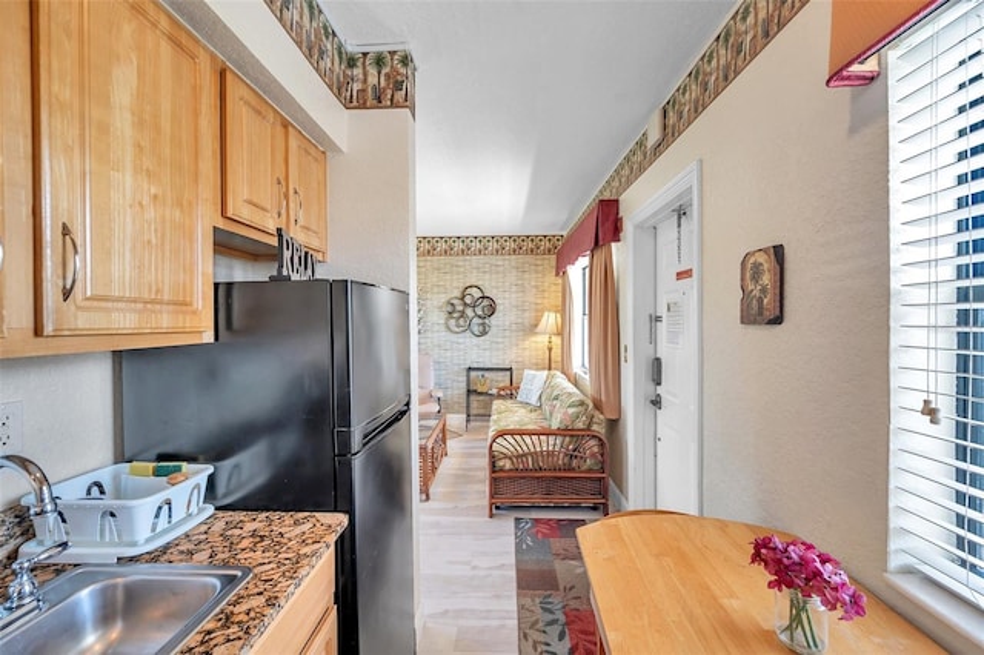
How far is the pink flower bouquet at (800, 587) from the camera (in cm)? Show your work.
Edge pixels: (801, 539), (801, 654)
Actual span ≈ 21.9 cm
Apparent span = 654 - 539 = 115 px
Focal length ≈ 420 px
Distance = focal length × actual span / apparent span = 420 × 21.9 / 115 = 80.0 cm
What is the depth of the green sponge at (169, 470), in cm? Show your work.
Edge pixels: (152, 469), (186, 470)
Actual span ≈ 9.6 cm
Apparent span = √((186 - 152)² + (470 - 469)²) = 34 px
Distance = focal length × actual span / apparent span = 420 × 9.6 / 34 = 118.6 cm
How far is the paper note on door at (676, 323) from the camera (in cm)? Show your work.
Edge pixels: (675, 293), (675, 346)
Actual span ≈ 31.4 cm
Apparent span = 346 - 293 = 53 px
Distance = focal length × actual span / apparent span = 420 × 31.4 / 53 = 248.8 cm
